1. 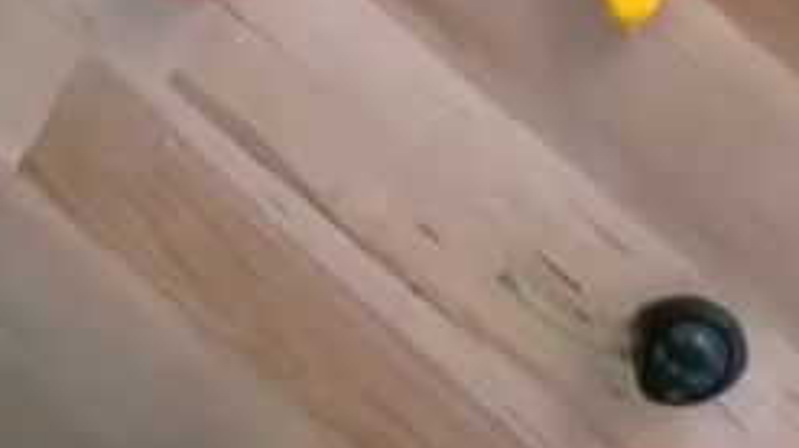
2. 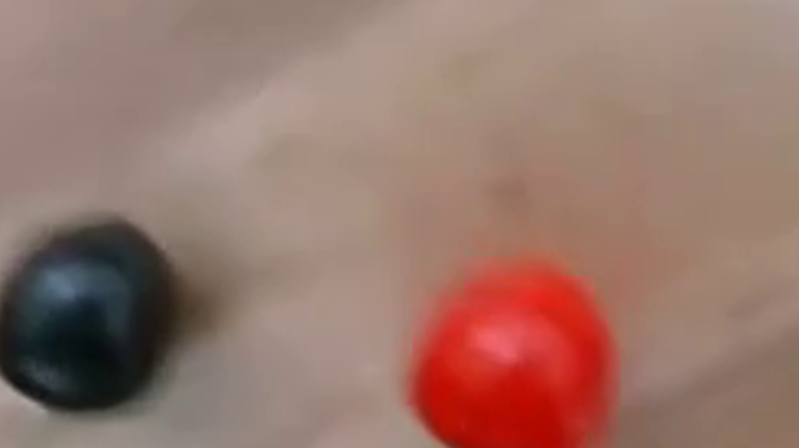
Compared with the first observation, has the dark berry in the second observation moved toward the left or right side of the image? left
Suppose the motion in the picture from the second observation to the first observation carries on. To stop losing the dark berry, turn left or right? right
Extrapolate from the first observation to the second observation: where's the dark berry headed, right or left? left
